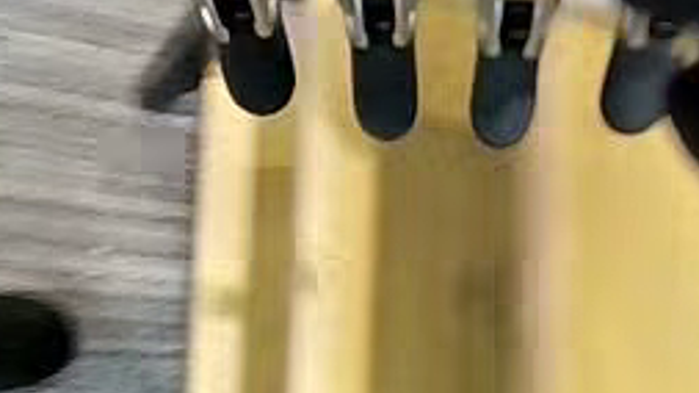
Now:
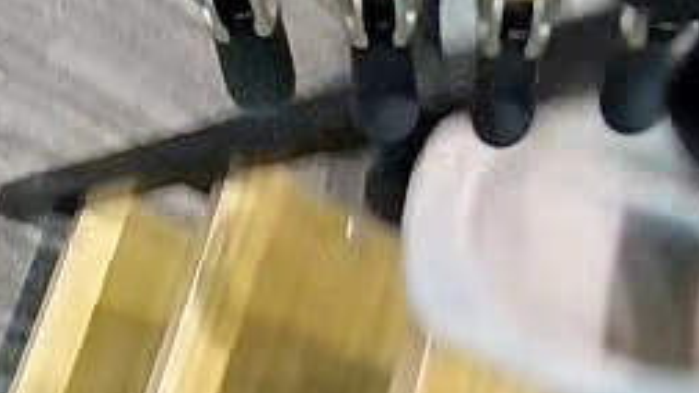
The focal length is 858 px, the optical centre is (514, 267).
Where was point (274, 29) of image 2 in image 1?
on the gripper
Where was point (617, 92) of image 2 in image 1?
on the gripper
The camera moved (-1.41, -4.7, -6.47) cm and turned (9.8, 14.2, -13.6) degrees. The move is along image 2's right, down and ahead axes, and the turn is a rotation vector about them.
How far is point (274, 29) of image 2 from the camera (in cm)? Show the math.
In image 1: it moves with the camera, so can't triangulate
Depth ≈ 14.6 cm
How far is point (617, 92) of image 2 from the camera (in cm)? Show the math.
In image 1: it moves with the camera, so can't triangulate
Depth ≈ 13.9 cm
